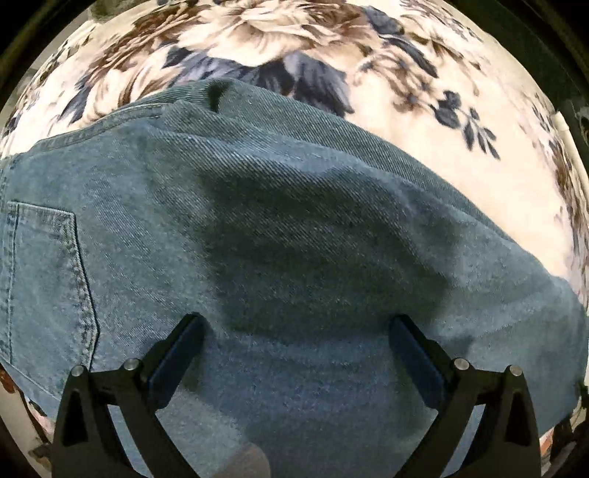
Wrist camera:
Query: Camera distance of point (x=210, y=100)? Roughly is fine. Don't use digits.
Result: Four inches.
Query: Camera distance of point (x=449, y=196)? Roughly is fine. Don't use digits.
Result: Four inches.
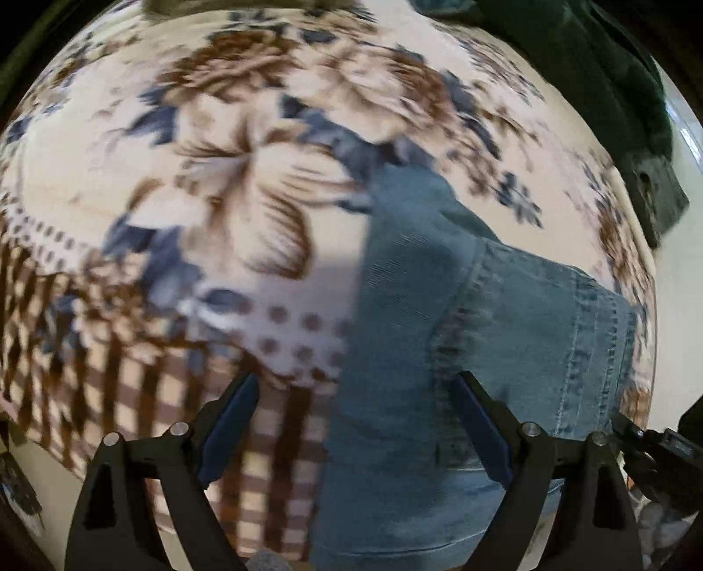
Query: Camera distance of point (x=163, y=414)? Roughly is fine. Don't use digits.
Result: Five inches.
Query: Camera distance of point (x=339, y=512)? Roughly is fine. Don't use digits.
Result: Five inches.
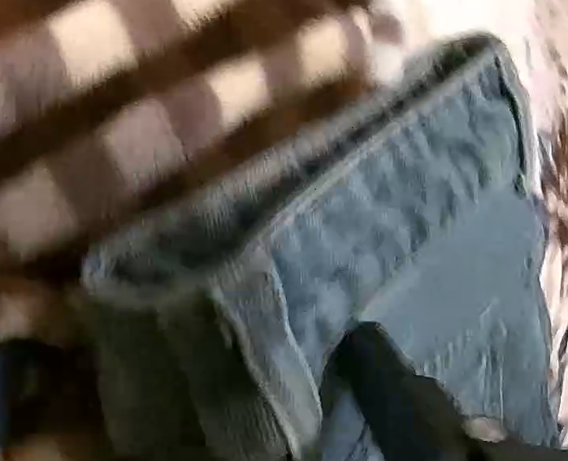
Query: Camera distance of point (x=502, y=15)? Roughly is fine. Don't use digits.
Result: Nine inches.
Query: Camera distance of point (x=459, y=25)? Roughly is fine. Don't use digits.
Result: Seven inches.
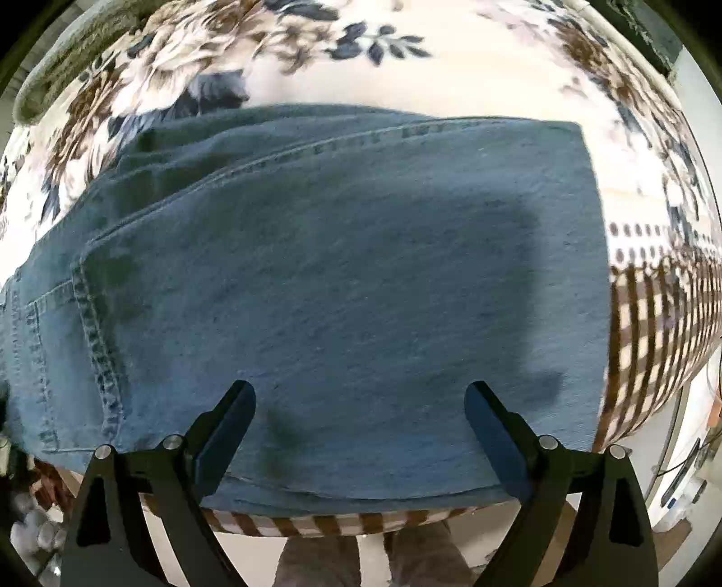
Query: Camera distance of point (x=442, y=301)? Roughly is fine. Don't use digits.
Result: Seven inches.
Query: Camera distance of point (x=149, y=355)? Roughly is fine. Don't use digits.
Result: Seven inches.
